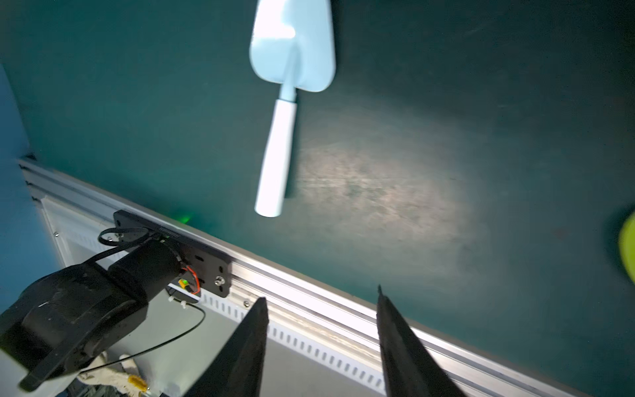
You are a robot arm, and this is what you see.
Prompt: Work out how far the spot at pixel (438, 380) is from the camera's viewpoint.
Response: 6.0 centimeters

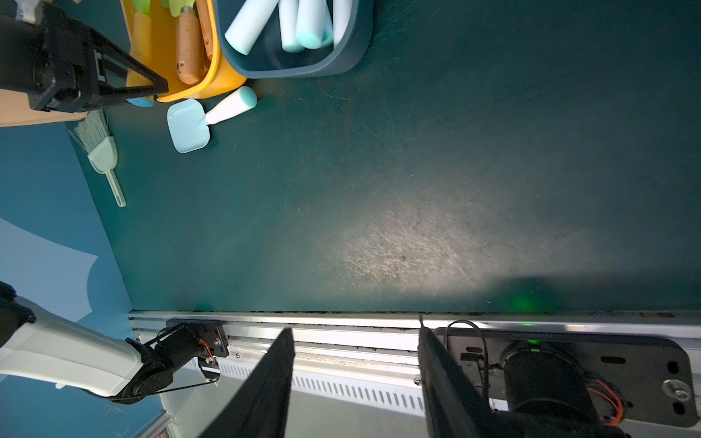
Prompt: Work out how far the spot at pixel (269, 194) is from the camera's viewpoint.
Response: 36.0 centimeters

